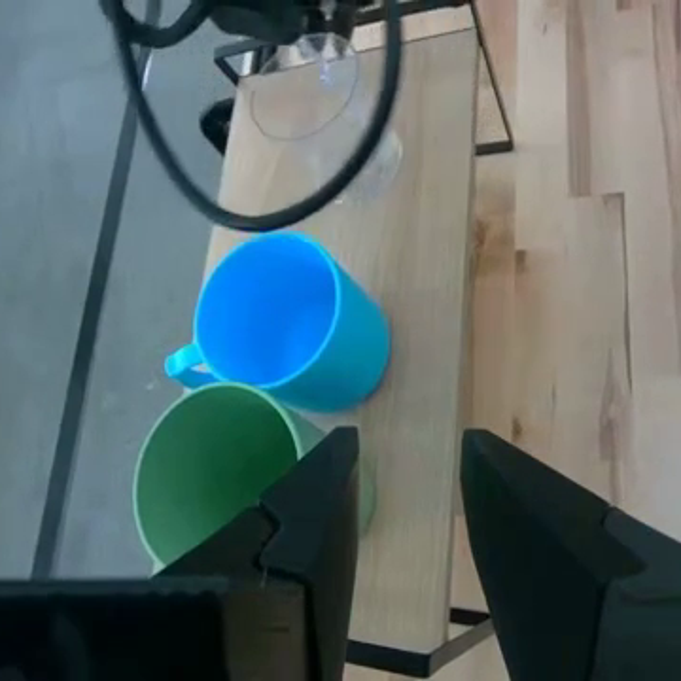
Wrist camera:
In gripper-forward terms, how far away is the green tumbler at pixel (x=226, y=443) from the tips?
18.1 centimeters forward.
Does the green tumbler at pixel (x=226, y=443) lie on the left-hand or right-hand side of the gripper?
Confirmed: left.
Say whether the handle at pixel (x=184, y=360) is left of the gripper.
Yes.
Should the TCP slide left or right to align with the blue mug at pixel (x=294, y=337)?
I'm going with left.
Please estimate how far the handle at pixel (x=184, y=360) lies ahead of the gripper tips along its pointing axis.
23.0 centimeters from the fingertips.
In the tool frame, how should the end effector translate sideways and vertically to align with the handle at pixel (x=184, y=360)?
To line the gripper up with the handle at pixel (x=184, y=360) in its own frame, it should move 10.9 centimeters left and 7.0 centimeters down.
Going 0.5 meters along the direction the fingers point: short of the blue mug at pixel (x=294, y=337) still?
No.
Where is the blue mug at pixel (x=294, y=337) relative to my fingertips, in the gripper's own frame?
Shift 5.1 centimeters left, 7.5 centimeters down and 28.4 centimeters forward.
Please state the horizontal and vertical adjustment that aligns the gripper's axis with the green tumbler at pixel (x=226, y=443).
Go 7.7 centimeters left and 9.7 centimeters down.
